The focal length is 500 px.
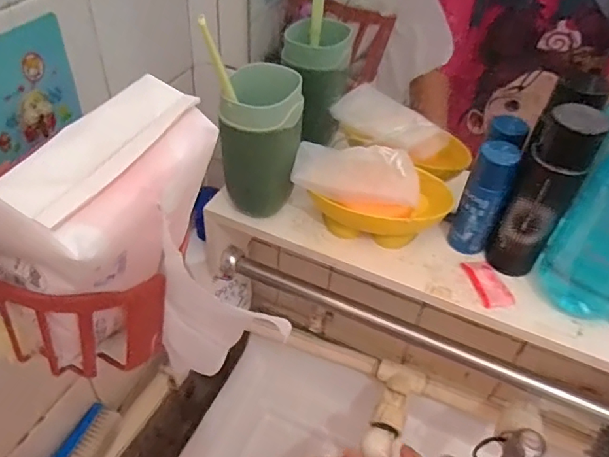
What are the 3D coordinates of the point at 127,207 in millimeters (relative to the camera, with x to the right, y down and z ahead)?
(-79, -9, 220)

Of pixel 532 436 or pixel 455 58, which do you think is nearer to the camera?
pixel 532 436

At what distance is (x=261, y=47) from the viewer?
596mm

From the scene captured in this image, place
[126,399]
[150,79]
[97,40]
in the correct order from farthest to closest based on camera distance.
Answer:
[126,399]
[97,40]
[150,79]

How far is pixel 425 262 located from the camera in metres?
0.43

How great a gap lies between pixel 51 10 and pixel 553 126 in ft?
1.09

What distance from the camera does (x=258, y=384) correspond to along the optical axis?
67.8cm

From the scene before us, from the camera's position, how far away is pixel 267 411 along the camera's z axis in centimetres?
67.2

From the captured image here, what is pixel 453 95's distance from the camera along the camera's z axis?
0.91 metres

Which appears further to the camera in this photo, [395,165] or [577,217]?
[395,165]

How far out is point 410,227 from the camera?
0.41m

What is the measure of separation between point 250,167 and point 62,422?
0.31m

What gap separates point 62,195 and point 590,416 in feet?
1.74

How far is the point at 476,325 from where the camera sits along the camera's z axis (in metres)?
0.55

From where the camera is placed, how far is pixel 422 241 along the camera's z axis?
0.44m

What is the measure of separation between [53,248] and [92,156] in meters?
0.05

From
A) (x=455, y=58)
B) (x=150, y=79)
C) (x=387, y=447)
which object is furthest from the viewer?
(x=455, y=58)

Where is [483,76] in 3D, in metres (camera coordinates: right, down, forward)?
(0.309, -0.264, 0.884)

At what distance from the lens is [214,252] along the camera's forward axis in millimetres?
494

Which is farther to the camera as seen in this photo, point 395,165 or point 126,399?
point 126,399

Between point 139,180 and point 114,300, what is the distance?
0.08 m

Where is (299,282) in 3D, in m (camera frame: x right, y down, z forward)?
(-0.006, 0.066, 0.611)

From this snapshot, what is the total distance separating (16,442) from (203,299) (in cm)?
25.4
